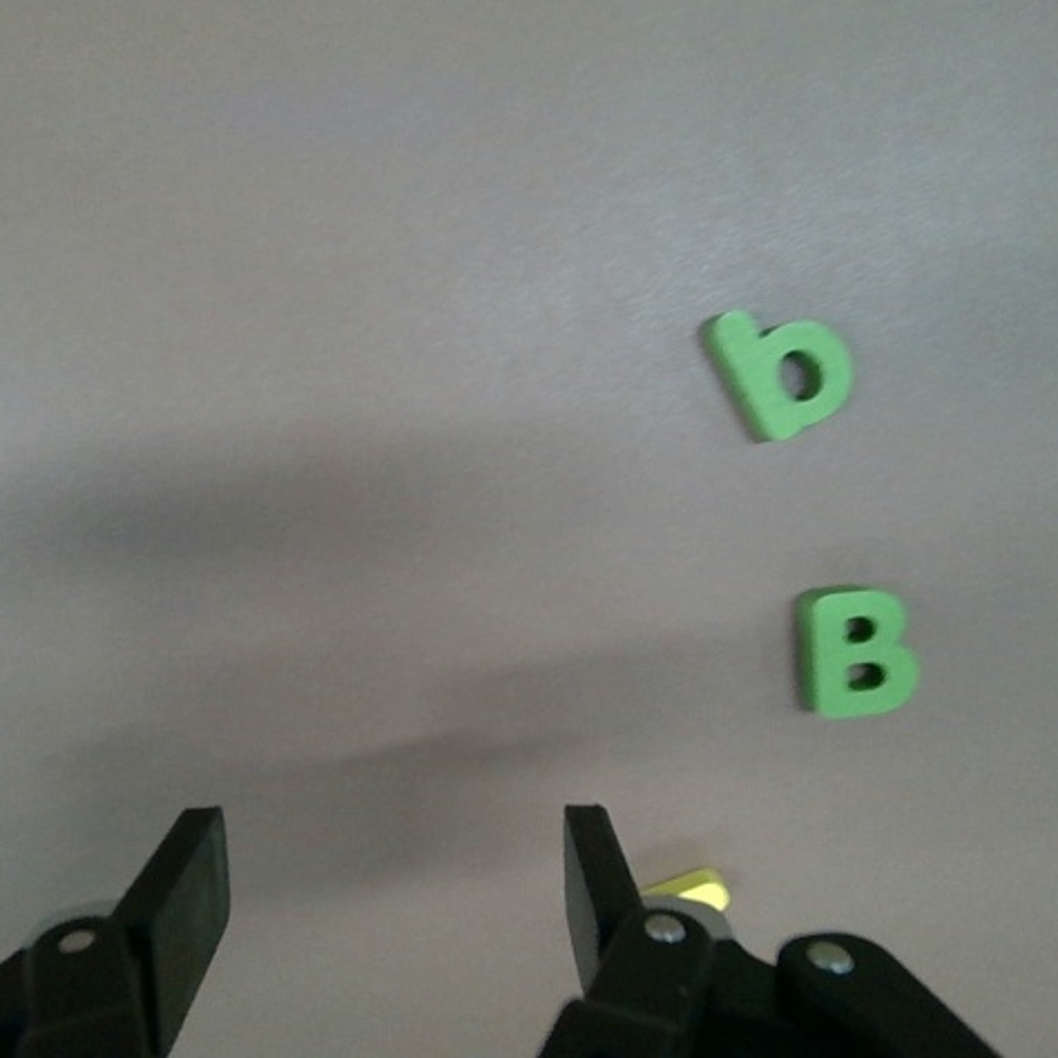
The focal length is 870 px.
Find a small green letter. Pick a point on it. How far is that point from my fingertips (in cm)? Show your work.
Where the fingertips would meet: pixel (394, 840), depth ≈ 16.4 cm
Small green letter: pixel (855, 661), depth ≈ 20.6 cm
Ahead = object depth - fingertip depth = 20.6 - 16.4 = 4.2 cm
Right of the fingertips ≈ 10.8 cm
Down from the fingertips ≈ -2.7 cm
Total distance = √(ahead² + right² + down²) = √(4.2² + 10.8² + (-2.7)²) = 11.9 cm
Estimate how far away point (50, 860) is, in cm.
22.1
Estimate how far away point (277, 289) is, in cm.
20.1
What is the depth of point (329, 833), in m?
0.22
